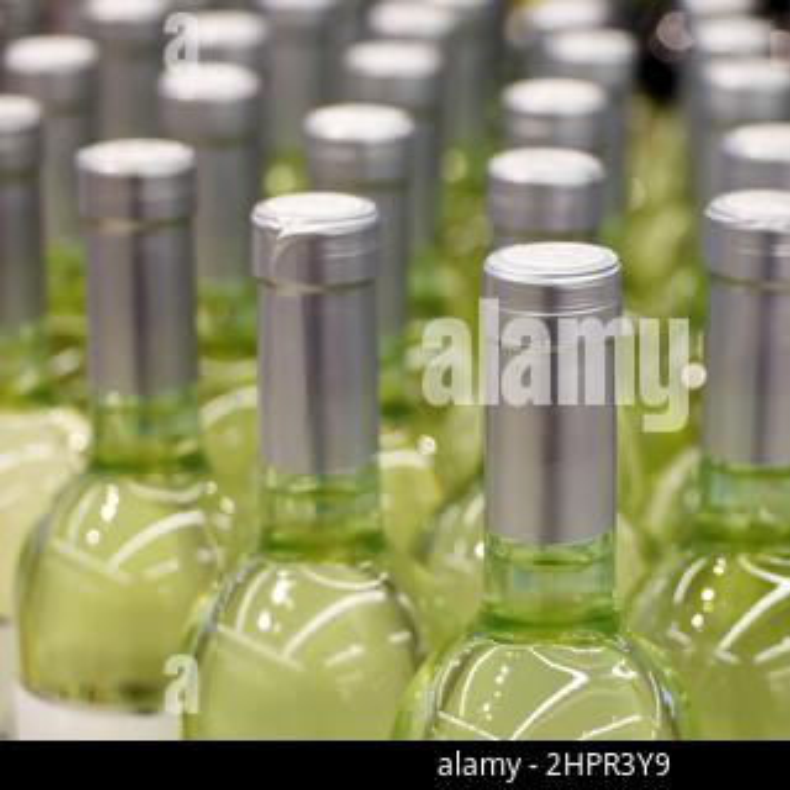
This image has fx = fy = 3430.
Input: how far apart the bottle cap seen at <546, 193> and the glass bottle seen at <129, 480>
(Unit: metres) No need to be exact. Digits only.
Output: 0.14
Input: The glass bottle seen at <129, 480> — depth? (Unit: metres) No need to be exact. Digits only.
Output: 0.91
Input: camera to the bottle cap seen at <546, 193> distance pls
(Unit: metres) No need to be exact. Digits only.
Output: 0.88
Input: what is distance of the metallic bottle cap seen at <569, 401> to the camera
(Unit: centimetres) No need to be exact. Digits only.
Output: 76
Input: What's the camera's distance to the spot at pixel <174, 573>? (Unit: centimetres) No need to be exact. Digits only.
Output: 90
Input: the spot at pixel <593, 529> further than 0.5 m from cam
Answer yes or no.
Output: Yes
